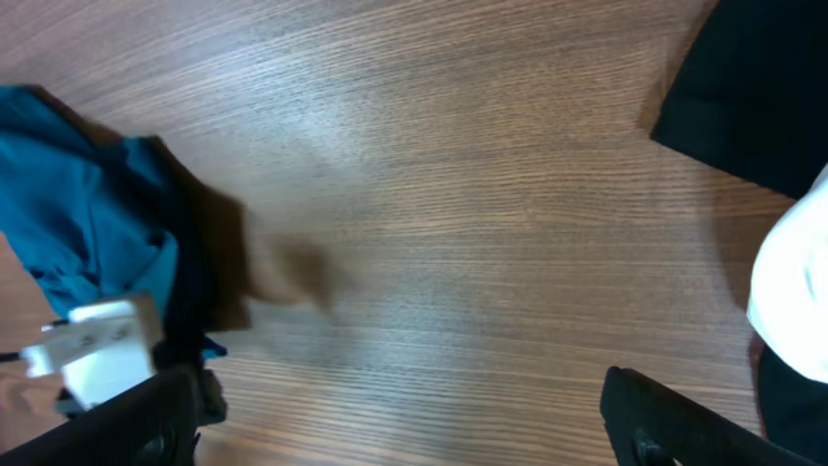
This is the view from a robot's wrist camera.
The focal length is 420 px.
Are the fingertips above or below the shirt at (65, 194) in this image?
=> below
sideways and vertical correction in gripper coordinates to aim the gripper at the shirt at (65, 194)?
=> 29.6 centimeters to the left, 4.7 centimeters down
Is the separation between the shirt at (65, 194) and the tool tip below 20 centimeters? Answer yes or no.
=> no
